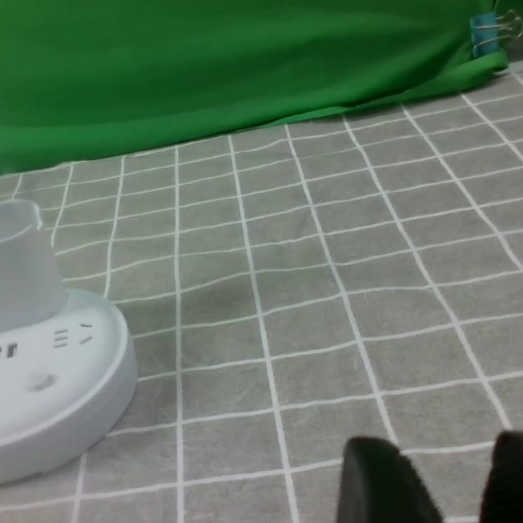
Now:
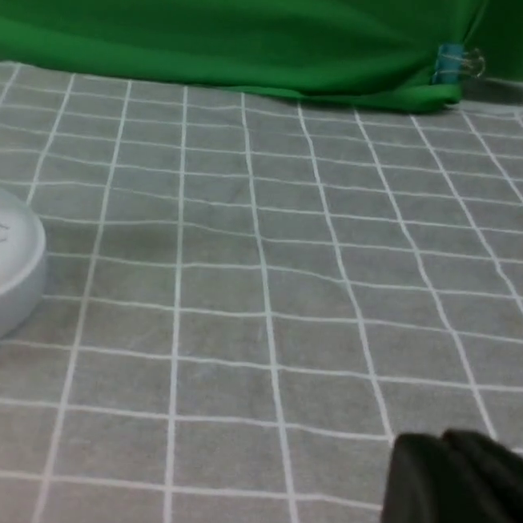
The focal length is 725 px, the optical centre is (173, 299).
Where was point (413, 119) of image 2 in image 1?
[465, 98]
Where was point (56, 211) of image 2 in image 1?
[133, 292]
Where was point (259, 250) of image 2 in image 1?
[335, 278]
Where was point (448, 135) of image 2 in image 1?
[505, 103]
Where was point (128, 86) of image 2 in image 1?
[175, 151]
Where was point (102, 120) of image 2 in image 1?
[158, 192]
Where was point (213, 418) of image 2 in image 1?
[327, 461]
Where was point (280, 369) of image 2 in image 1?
[385, 395]
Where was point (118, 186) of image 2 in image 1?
[186, 252]
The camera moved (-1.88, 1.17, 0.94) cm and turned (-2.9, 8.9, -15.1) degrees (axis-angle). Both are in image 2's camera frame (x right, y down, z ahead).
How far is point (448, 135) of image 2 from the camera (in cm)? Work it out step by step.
Same point in image 1: (505, 103)
Lens distortion: small
Corrected for the turn = (505, 103) rotated by (2.9, -8.9, 15.1) degrees = (422, 152)
Disparity in x = 422 - 448 = -26 px
Pixels from centre = 422 - 173 = 249 px
Depth = (focal length * move right - pixels from centre * move ahead) / disparity = (725 * (-1.88) - 249 * 0.94) / (-26) = (-1363 - 234.06) / (-26) = -1597.06 / (-26) = 61.4 cm
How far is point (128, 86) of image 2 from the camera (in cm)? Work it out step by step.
Same point in image 1: (175, 151)
Lens distortion: small
Corrected for the turn = (175, 151) rotated by (2.9, -8.9, 15.1) degrees = (107, 102)
Disparity in x = 107 - 128 = -21 px
Pixels from centre = 107 - 173 = -66 px
Depth = (focal length * move right - pixels from centre * move ahead) / disparity = (725 * (-1.88) - (-66) * 0.94) / (-21) = (-1363 - (-62.04)) / (-21) = -1300.96 / (-21) = 62.0 cm
